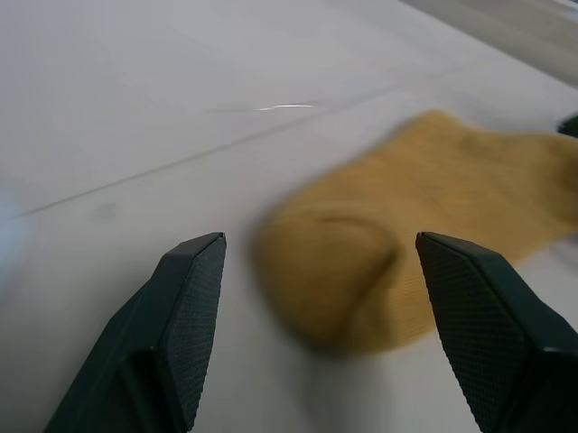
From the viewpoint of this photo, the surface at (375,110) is 8.9 inches away.
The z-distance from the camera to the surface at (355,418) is 3.9 inches.
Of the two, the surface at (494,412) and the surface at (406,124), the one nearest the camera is the surface at (494,412).
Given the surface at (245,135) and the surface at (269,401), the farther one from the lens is the surface at (245,135).
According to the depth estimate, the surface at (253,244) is 5.2 inches from the camera.
